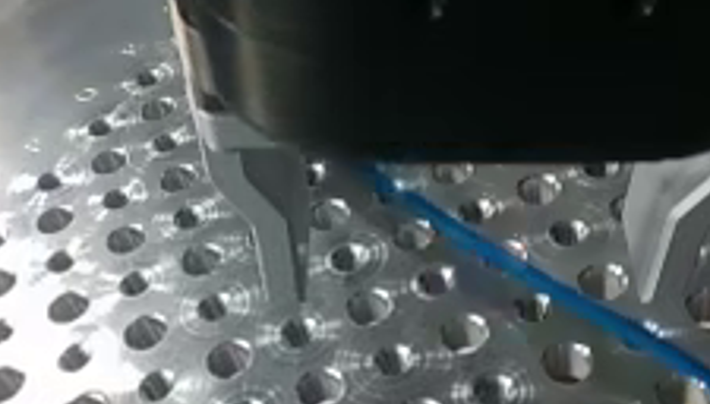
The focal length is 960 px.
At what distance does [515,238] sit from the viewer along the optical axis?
189 mm

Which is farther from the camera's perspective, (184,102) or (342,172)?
(184,102)

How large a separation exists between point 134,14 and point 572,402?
17.6cm

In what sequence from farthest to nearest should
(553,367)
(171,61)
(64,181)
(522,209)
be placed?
(171,61) > (64,181) > (522,209) > (553,367)

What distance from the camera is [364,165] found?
21.2 centimetres

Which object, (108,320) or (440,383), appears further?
(108,320)

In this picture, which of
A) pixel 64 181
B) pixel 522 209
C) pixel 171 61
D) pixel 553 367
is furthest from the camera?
pixel 171 61

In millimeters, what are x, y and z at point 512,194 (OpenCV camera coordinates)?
(33, -2, 198)

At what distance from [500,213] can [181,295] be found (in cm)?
6.7

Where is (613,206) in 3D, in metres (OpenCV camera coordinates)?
(0.052, 0.001, 0.189)

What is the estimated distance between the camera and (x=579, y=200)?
193 mm

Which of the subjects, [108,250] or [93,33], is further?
[93,33]

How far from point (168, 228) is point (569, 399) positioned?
3.78 inches

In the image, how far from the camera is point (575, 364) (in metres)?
0.166

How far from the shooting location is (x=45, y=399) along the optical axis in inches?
7.23

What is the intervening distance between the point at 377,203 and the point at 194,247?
40 mm

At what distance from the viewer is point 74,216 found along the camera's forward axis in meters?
0.220

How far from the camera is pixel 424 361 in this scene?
6.78 inches

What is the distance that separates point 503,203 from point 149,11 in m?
0.131

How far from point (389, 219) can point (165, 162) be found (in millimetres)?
60

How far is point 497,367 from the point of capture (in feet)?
0.552

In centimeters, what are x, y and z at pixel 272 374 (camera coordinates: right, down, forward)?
(-1.5, 3.2, 17.7)

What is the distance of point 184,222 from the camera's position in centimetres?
21.3
